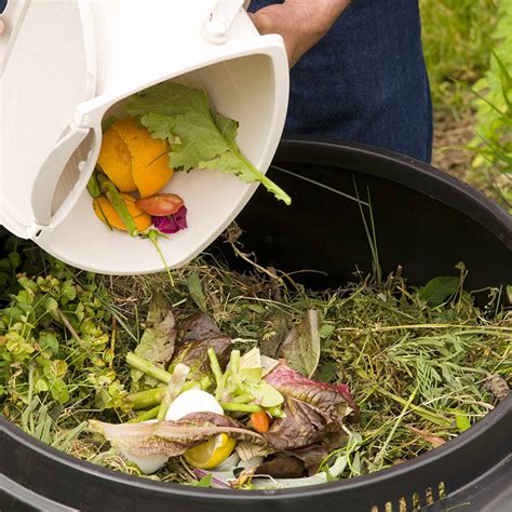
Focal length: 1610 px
[request] Estimate depth: the white eggshell half near (192, 404).
[a] 8.47 m [b] 1.47 m [c] 4.73 m [d] 2.64 m
[reply] b
[request] The leafy green vegetable near (196, 132) is how far from the camera?
[a] 2.58 m [b] 1.50 m
[reply] b
[request] I'm trying to figure out if the surface at (403, 269) or the surface at (24, 126) is closer to the camera. Which?
[a] the surface at (24, 126) [b] the surface at (403, 269)
[reply] a
